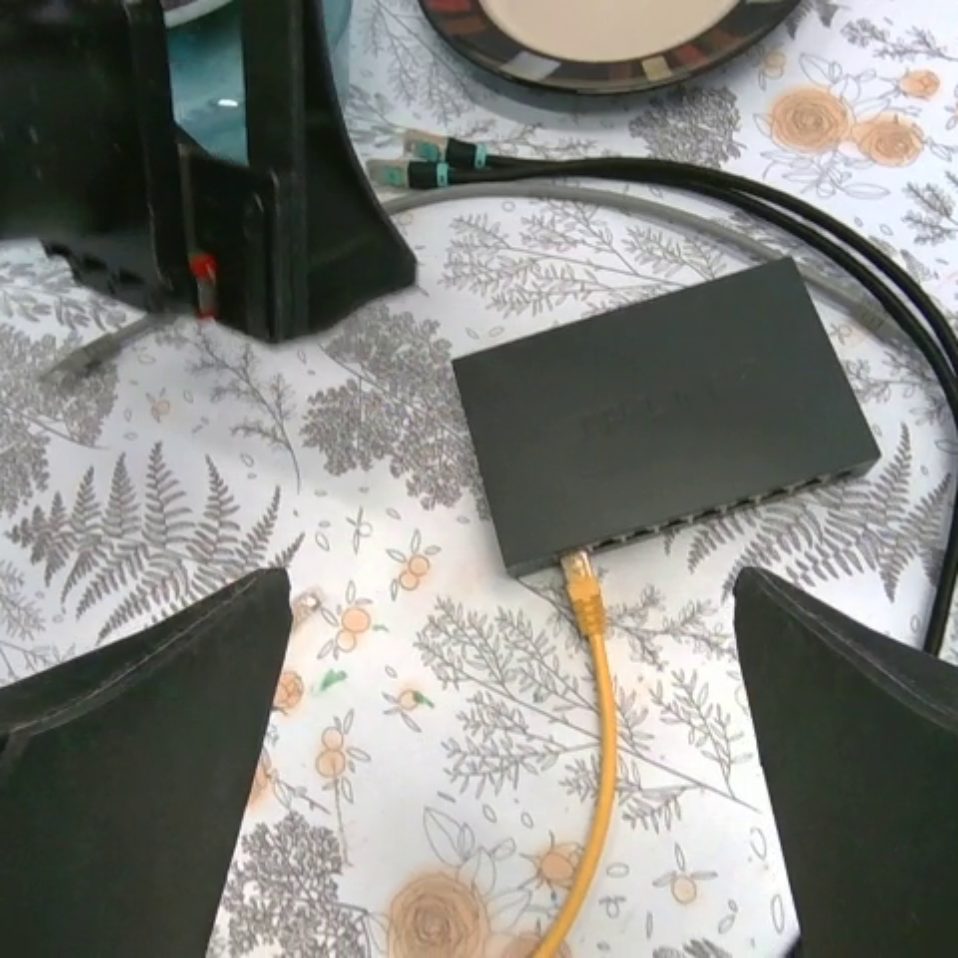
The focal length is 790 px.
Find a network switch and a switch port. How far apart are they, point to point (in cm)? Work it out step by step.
Network switch: pixel (667, 410), depth ≈ 33.2 cm
Switch port: pixel (571, 551), depth ≈ 32.4 cm
Difference in the image plane ≈ 7.2 cm
Depth difference = 33.2 - 32.4 = 0.8 cm
Straight-line distance = √(difference in the image plane² + depth difference²) = √(7.2² + 0.8²) = 7.2 cm
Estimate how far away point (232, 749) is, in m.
0.120
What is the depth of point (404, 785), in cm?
32.4
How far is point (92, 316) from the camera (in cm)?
42.4
